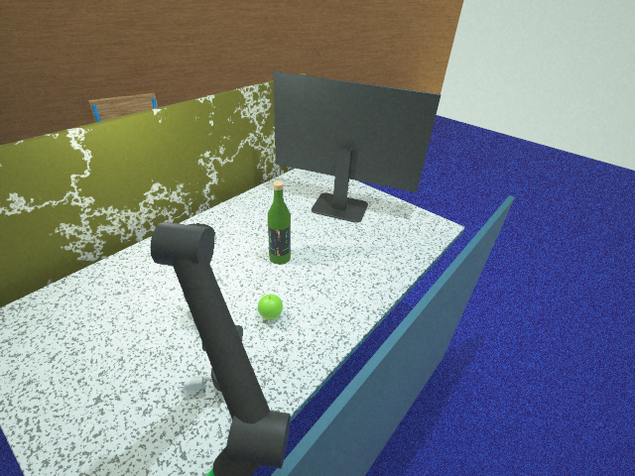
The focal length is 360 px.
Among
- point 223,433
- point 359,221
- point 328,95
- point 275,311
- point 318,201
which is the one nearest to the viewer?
point 223,433

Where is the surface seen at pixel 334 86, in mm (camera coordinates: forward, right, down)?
(1263, 61, -532)

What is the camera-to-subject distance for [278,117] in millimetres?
1400

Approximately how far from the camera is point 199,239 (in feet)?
1.729

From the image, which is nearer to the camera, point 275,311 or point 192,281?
point 192,281

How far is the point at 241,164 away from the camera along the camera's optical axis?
1.621 metres

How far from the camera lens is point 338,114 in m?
1.316

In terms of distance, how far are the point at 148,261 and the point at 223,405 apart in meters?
0.612

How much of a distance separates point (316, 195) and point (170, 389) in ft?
3.279

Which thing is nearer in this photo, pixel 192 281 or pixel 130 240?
pixel 192 281

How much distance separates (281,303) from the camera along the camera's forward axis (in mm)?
1044

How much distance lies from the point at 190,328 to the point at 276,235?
38.3cm

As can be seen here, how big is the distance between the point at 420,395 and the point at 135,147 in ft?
5.410

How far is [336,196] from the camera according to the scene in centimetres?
149.3

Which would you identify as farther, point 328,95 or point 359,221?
point 359,221

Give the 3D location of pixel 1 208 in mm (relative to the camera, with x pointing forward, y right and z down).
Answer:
(1002, -882, -82)

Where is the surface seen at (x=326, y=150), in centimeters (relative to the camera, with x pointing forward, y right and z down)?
(141.4, 3.7, -34.6)

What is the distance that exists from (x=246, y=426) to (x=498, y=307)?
7.076ft

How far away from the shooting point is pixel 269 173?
1790 millimetres

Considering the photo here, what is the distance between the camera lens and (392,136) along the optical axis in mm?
1299

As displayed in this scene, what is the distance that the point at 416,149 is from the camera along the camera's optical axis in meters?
1.298

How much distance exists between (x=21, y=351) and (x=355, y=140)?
1.208 m

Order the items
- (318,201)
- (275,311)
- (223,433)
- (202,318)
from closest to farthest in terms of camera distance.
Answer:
(202,318) < (223,433) < (275,311) < (318,201)
